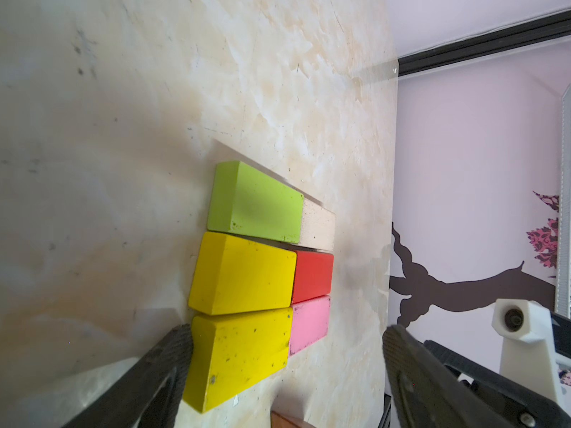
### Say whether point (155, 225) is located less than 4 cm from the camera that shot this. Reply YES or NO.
NO.

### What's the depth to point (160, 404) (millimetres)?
81 mm.

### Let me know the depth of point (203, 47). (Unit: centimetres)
9.5 cm.

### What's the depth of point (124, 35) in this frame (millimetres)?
71 mm.

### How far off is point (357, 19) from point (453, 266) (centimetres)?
48.5 cm.

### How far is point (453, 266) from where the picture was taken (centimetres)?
51.6 cm.

